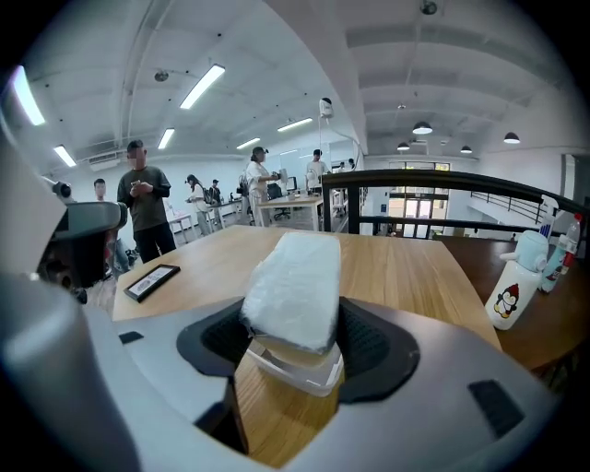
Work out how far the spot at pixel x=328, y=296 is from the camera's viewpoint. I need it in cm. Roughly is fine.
8 cm
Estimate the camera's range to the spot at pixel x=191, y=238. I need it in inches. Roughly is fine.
148 in
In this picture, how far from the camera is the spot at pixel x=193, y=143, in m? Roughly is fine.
4.04 m
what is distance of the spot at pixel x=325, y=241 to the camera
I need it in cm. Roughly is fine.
11 cm
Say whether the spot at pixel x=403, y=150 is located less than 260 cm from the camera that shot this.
no
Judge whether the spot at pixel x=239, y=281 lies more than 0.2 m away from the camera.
yes
